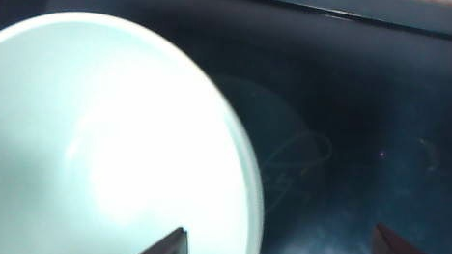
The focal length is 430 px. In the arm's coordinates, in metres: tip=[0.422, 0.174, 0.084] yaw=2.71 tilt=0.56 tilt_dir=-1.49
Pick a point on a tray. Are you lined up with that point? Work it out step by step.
Tray: pixel (421, 118)
Spot straight below the gripper: (313, 226)
Gap right in the image ≈ 0.039 m
Gap up in the image ≈ 0.041 m
Image right, in the arm's axes = (cos(yaw), sin(yaw)) = (cos(2.71), sin(2.71)) = (-0.908, 0.418)
Image up, in the arm's axes = (-sin(yaw), cos(yaw)) = (-0.418, -0.908)
Move = gap right × image right + gap up × image up = 0.039 × (-0.908, 0.418) + 0.041 × (-0.418, -0.908) = (-0.053, -0.021) m
New position = tip + move = (0.422, 0.174) + (-0.053, -0.021) = (0.369, 0.153) m
Distance to move = √((-0.053)² + (-0.021)²) = 0.057 m
Lined up (within 0.02 m)? 0.057 ≥ 0.02, so no
